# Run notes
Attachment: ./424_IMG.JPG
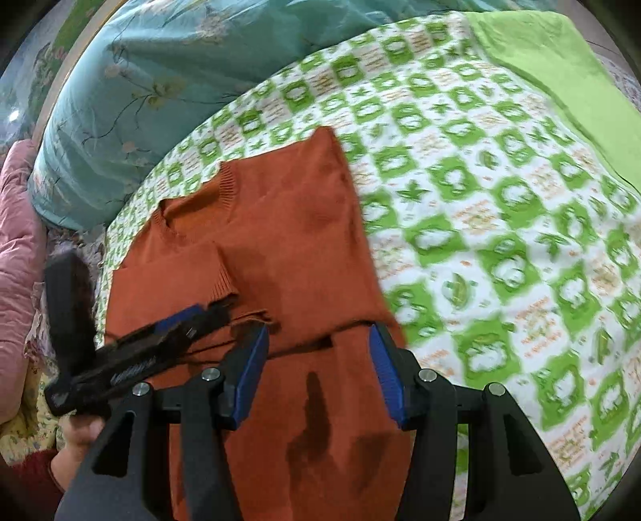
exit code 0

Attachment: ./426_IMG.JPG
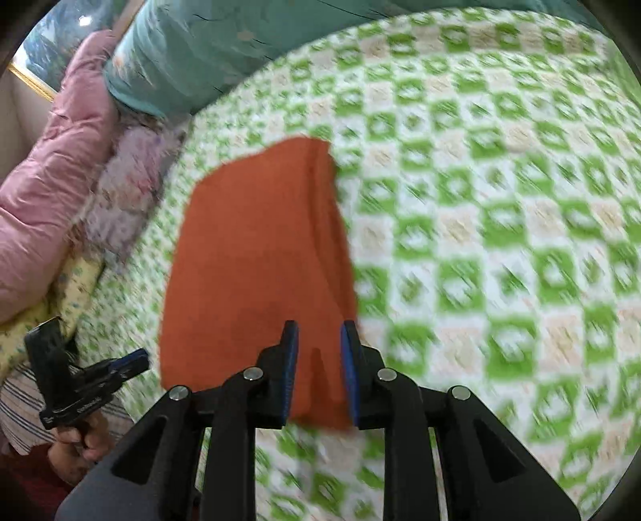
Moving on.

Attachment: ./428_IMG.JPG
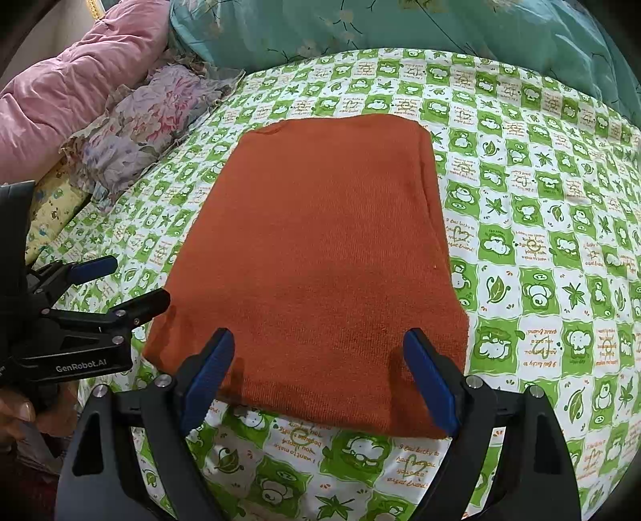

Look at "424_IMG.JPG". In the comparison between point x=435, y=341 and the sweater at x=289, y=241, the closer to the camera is point x=435, y=341.
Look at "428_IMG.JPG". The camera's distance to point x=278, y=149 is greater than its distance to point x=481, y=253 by 67 millimeters.
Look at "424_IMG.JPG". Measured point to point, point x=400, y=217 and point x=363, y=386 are 132 millimeters apart.
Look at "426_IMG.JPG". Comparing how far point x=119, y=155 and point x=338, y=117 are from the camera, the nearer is point x=338, y=117.
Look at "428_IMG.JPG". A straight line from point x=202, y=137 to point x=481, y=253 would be 488 millimeters long.
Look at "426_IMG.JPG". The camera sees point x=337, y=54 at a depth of 269 millimeters.
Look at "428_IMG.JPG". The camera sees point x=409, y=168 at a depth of 182 millimeters.
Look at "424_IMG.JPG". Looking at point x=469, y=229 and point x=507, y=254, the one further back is point x=469, y=229.
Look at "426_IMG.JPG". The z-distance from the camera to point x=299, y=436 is 180 millimeters.
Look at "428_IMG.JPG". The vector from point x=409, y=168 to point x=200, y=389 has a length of 203 millimeters.
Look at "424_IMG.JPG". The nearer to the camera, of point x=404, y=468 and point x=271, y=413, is point x=404, y=468.
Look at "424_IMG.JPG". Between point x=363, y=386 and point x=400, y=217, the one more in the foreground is point x=363, y=386.
